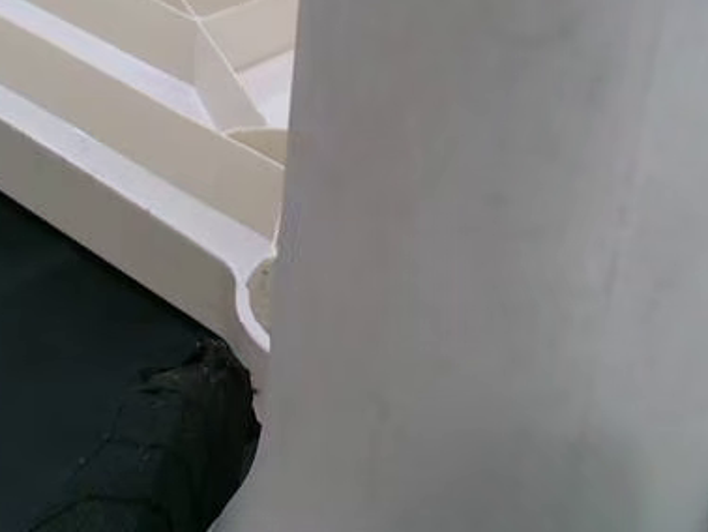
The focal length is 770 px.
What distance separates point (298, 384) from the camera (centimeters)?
6.2
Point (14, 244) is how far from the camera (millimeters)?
255
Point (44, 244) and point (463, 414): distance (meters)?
0.232
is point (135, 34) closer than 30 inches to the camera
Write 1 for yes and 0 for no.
1
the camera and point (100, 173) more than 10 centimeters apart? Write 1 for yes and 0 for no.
1
